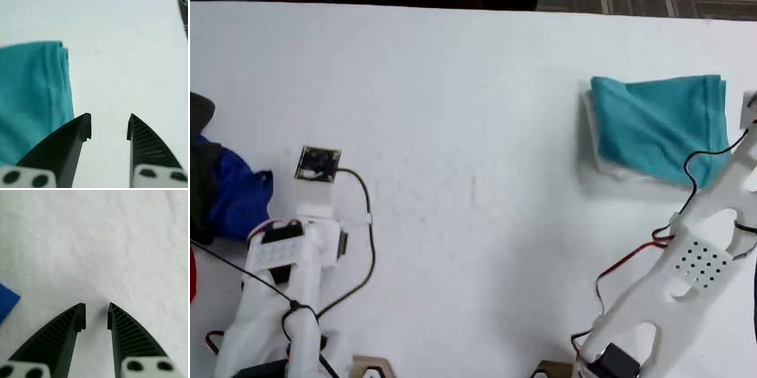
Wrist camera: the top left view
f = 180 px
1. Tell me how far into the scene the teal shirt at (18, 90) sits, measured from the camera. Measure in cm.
20.1cm.
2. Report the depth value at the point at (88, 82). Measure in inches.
10.7in.
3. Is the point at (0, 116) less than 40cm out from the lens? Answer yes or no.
Yes.
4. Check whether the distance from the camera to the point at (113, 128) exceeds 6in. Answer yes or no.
Yes.
